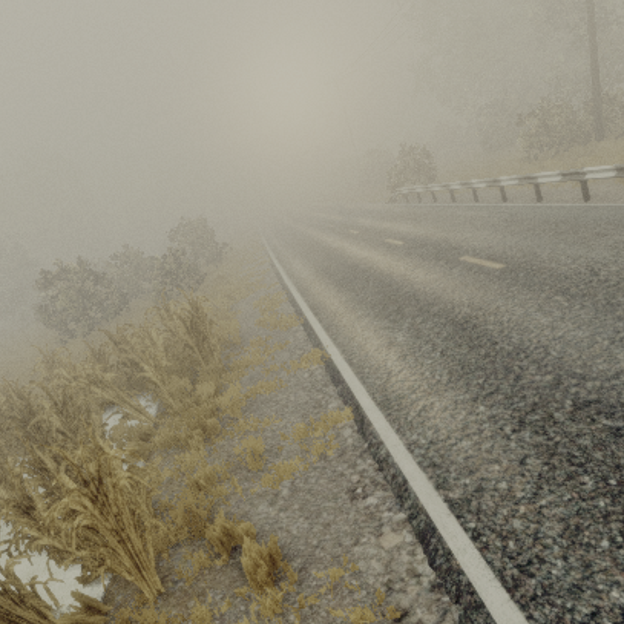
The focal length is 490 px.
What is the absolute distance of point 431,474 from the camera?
4816 mm

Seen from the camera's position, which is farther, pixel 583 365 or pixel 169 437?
pixel 169 437

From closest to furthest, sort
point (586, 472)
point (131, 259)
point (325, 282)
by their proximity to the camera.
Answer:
point (586, 472) < point (325, 282) < point (131, 259)

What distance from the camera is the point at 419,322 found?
8.62 meters

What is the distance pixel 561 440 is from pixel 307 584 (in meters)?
2.59

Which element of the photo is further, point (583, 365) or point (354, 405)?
point (354, 405)

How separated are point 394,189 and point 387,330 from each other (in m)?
21.8

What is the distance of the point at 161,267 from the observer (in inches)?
875

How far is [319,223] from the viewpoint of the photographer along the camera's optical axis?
103 ft

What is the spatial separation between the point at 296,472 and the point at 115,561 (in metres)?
2.23

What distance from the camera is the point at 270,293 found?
16899 mm

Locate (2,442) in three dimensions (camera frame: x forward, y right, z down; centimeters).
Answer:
(860, -583, 245)

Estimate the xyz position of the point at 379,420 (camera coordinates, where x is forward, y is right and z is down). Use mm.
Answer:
(6100, 799, 1340)

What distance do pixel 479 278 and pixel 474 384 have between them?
4102 mm

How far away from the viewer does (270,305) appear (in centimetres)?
1484

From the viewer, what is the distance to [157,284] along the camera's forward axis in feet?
72.0

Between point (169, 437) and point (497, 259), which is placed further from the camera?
point (497, 259)

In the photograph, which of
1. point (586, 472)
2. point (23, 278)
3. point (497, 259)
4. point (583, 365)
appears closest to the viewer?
point (586, 472)

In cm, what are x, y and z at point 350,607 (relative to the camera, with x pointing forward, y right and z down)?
(384, 29, 232)

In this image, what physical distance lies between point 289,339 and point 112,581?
6577 mm

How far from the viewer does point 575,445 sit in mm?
4503
